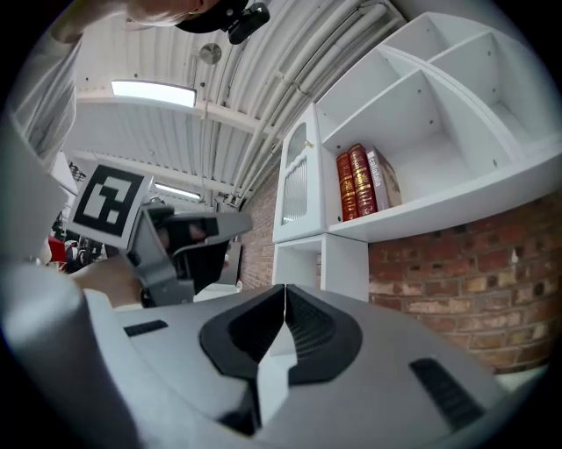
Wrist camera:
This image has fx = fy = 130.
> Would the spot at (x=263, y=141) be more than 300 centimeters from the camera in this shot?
No
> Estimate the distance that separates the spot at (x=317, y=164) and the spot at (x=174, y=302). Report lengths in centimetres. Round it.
45 centimeters
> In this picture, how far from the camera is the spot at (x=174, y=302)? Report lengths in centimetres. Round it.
9 centimeters
